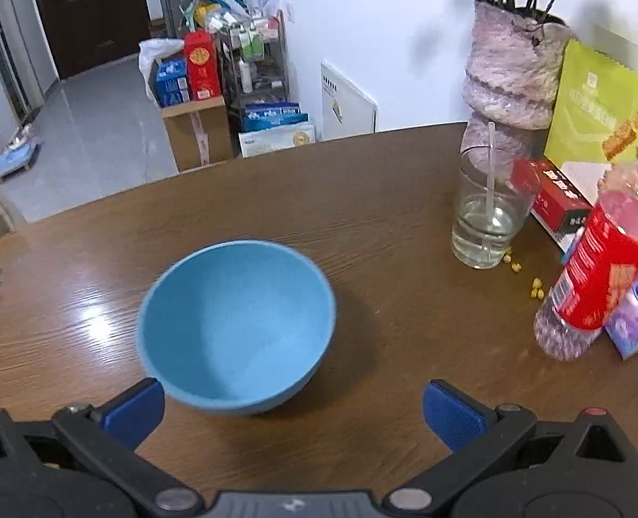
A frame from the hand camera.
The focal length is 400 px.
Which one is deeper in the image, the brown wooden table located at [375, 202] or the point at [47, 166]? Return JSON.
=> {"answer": "point at [47, 166]"}
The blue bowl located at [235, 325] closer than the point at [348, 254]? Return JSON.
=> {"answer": true}
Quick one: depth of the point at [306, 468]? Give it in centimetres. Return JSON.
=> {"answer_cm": 26.6}
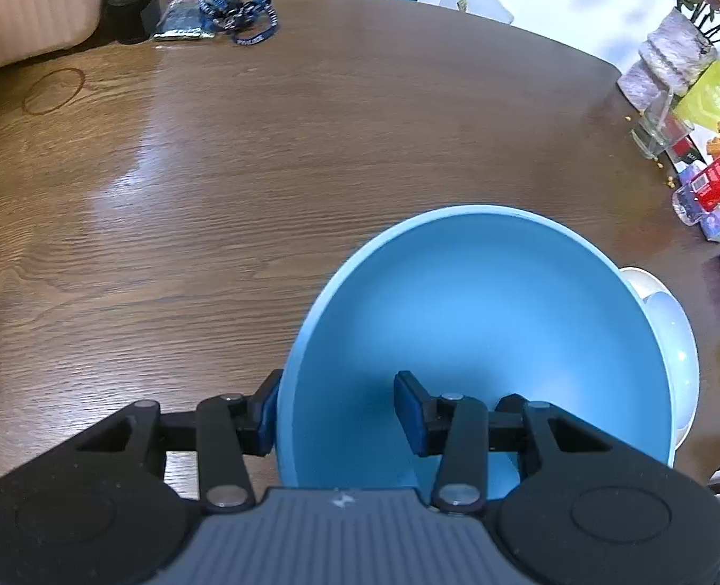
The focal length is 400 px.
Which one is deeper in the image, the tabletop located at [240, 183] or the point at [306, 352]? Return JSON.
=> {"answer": "tabletop located at [240, 183]"}
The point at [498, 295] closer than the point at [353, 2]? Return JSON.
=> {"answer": true}
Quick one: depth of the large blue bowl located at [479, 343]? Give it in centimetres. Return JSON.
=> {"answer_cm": 16.4}
